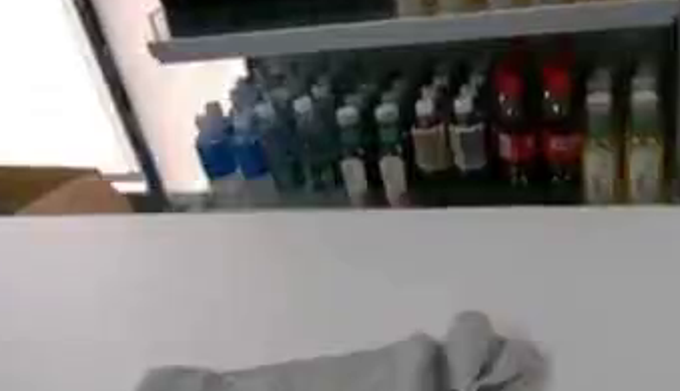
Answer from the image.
[request] What is the distance between the camera and the spot at pixel (x=368, y=77)? No need to be exact.
[reply] 132 cm
[request] Which is at a greater distance from the camera, the spot at pixel (x=275, y=41) or the spot at pixel (x=348, y=287)?
[reply] The spot at pixel (x=275, y=41)
[request] I want to know how far the spot at pixel (x=404, y=317) is from the camera. No need to be exact.
[reply] 28 cm
[request] How far into the scene is the spot at pixel (x=556, y=183), counting from the camera? No need to be exact.
[reply] 108 cm
[request] Find the depth of the spot at pixel (x=23, y=195). No need to be exact.
[reply] 235 cm
